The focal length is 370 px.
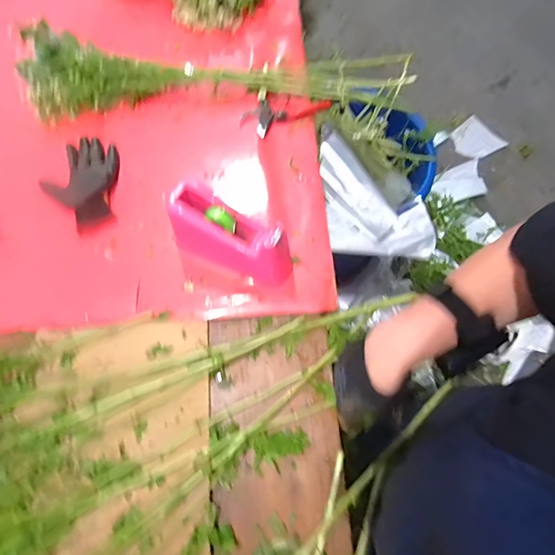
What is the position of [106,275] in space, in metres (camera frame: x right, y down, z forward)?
(-0.290, -0.004, 0.622)

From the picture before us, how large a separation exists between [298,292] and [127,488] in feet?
1.212

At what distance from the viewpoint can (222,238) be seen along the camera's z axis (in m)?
0.563

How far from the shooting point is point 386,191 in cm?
99.7

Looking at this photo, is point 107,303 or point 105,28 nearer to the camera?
point 107,303

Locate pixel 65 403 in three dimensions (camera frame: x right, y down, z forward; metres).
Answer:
(-0.308, 0.183, 0.532)

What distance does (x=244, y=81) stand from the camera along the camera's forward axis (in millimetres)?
762

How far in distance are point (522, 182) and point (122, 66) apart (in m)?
1.693

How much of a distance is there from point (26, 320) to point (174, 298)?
0.236 m

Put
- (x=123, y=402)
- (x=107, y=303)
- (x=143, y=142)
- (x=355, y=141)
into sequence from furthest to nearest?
1. (x=355, y=141)
2. (x=143, y=142)
3. (x=107, y=303)
4. (x=123, y=402)

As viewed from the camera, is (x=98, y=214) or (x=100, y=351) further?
(x=98, y=214)

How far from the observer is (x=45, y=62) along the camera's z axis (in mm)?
714

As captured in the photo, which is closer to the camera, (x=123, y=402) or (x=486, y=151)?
(x=123, y=402)

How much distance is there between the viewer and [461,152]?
1831 mm

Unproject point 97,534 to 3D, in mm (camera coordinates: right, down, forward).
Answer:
(-232, 331, 473)

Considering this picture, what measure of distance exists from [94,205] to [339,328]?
1.570 ft

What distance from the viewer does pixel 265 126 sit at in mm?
735

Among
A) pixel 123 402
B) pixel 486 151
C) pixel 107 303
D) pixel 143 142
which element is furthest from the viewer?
pixel 486 151

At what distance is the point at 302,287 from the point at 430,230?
1.602ft

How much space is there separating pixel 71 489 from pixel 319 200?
58.0 centimetres

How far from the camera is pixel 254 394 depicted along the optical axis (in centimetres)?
54.9

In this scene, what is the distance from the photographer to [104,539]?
0.473 metres

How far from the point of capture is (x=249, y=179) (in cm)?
71.4
